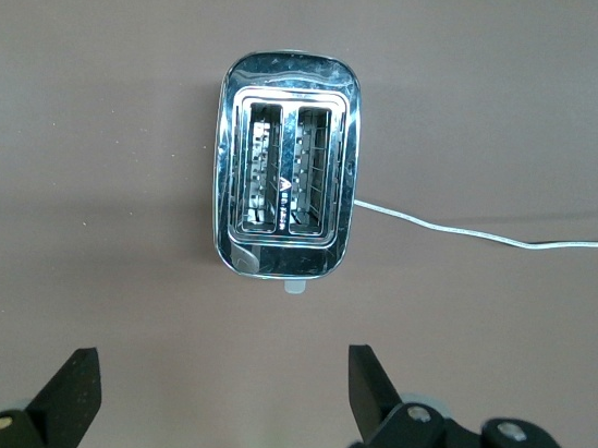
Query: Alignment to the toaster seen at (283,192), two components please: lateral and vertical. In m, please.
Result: 0.05 right; 0.03 up
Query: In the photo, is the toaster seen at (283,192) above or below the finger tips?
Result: above
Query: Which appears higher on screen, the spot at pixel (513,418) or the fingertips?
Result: the fingertips
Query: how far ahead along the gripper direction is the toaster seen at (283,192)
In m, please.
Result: 0.31
